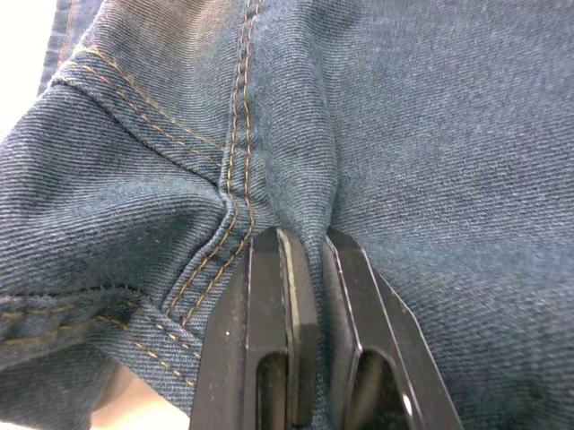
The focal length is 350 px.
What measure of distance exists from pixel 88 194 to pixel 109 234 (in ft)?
0.047

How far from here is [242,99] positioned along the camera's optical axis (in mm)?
111

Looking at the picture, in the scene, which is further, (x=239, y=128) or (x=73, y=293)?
(x=239, y=128)

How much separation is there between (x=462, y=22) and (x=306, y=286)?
103 millimetres

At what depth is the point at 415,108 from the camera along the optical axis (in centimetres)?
10.7

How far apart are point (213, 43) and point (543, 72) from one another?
104mm

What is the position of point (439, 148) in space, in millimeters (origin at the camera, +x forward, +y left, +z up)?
(100, -44, 19)

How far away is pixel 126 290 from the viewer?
8.9cm

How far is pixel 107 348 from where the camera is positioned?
0.089 m

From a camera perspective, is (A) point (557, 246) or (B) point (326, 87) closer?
(A) point (557, 246)

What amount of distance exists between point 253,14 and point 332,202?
0.243 feet

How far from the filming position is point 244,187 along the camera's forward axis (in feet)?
0.340

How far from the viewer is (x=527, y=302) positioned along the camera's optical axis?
6.4cm

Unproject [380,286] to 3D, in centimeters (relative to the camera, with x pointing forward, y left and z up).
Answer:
(6.8, -1.8, -1.4)

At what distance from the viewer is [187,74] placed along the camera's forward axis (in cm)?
11.9

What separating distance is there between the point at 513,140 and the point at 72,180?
115 millimetres

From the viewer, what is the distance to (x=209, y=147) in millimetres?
109

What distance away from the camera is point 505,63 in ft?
0.340

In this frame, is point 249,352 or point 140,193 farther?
point 140,193

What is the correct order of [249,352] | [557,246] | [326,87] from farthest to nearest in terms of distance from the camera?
[326,87] > [557,246] > [249,352]

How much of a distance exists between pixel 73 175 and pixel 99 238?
0.072 feet

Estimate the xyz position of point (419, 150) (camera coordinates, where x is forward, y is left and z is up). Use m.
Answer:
(0.102, -0.039, 0.019)

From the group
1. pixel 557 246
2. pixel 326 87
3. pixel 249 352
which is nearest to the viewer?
pixel 249 352
